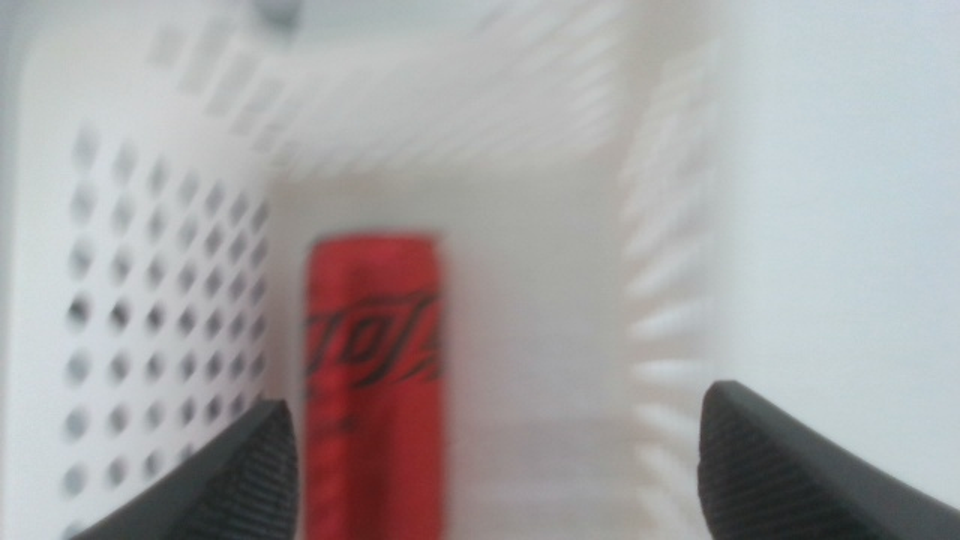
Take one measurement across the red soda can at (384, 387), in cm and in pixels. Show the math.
Physical size ≈ 4.7 cm
Endpoints: (306, 387), (443, 387)
Size in the image = 443 − 306 = 137 px
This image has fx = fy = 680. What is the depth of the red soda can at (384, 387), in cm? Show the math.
Depth = focal length × physical size ÷ size in the image = 680 × 4.7 ÷ 137 = 23.3 cm
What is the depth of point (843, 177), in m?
0.278
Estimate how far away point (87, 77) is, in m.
0.198
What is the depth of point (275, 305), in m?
0.298
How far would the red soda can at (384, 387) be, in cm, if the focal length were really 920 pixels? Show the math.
Depth = focal length × physical size ÷ size in the image = 920 × 4.7 ÷ 137 = 31.6 cm
